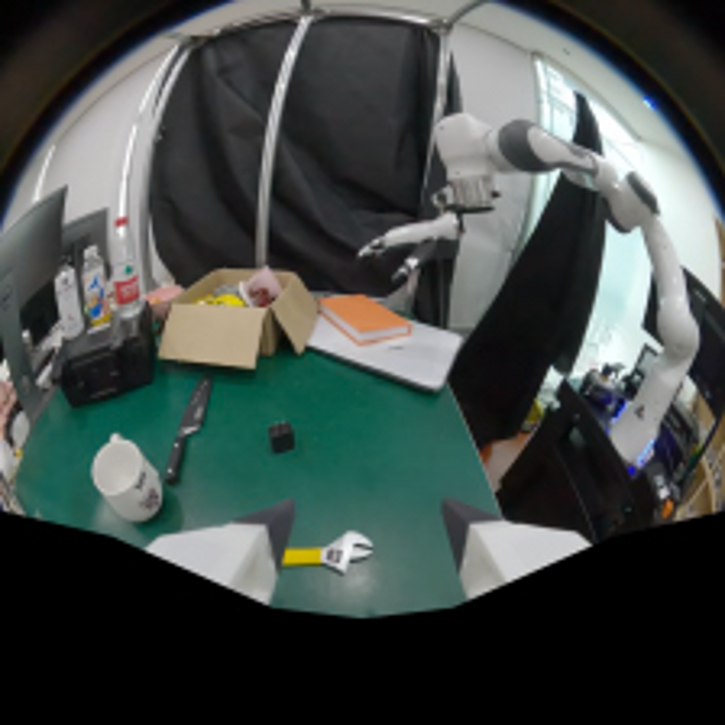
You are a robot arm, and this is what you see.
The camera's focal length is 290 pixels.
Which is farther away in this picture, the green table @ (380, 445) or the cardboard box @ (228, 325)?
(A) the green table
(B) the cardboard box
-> B
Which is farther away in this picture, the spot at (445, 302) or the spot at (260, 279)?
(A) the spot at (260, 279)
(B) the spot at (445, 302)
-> B
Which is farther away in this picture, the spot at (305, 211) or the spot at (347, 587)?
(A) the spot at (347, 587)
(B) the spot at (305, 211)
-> B
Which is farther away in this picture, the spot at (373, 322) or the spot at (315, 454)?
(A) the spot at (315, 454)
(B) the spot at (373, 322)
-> B
